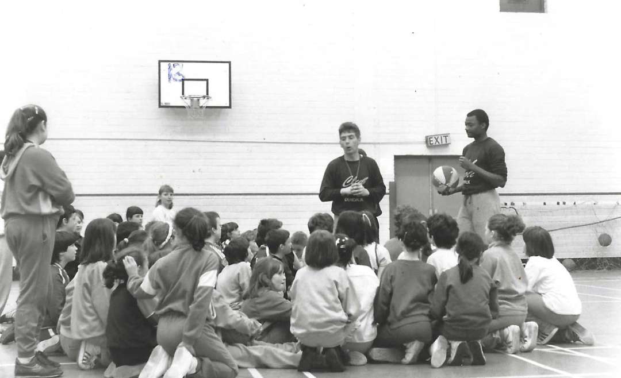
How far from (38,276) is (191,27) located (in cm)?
769

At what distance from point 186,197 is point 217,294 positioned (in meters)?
6.83

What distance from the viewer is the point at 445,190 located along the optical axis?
22.1 feet

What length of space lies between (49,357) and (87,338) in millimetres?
739

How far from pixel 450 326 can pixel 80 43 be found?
8.43 metres

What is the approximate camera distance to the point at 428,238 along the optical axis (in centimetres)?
493

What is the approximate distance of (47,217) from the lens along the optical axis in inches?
159

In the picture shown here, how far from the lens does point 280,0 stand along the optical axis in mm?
11289

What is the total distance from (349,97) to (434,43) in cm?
177

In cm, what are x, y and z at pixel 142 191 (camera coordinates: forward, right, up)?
(1082, -269, -4)

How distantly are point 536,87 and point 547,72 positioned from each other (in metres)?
0.35

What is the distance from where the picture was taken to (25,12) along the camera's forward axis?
418 inches

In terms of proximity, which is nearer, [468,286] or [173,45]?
[468,286]

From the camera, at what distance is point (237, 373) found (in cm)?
411

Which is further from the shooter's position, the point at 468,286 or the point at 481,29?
the point at 481,29

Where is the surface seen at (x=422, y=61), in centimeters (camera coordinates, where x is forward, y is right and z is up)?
(1161, 194, 220)

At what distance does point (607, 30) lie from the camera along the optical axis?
1217cm

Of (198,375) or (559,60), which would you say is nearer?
(198,375)

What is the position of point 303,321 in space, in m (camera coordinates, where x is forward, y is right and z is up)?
(4.30, -0.04, -0.85)

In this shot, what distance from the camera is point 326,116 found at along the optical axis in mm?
11375

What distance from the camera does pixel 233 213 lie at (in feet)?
36.4
